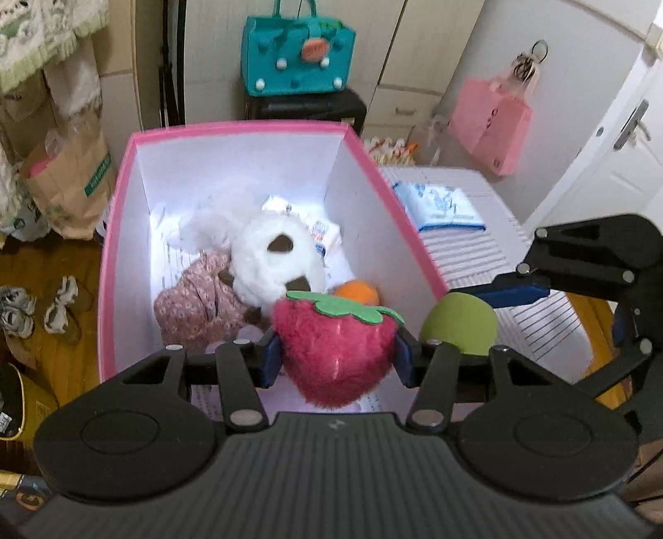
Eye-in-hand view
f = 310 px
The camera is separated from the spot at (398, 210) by 23.0 cm.
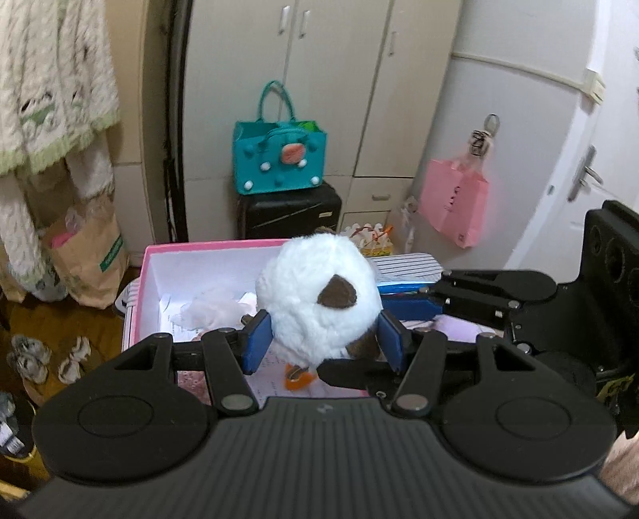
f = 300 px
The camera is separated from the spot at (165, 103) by 102.0 cm.
